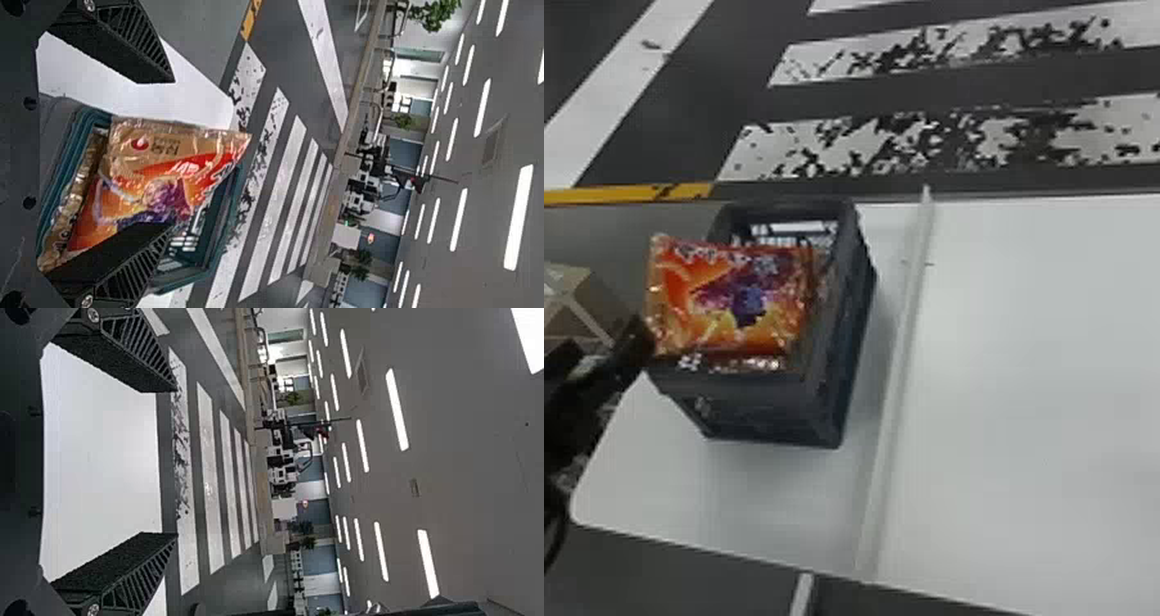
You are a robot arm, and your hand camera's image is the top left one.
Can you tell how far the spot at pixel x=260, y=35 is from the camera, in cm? 218.5cm
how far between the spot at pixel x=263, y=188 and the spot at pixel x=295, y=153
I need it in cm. 91.0cm
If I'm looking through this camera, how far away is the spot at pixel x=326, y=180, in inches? 239.6in
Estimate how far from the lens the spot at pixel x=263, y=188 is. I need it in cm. 298.0cm
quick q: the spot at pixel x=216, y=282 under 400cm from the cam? yep
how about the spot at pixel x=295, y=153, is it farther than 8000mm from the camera nope
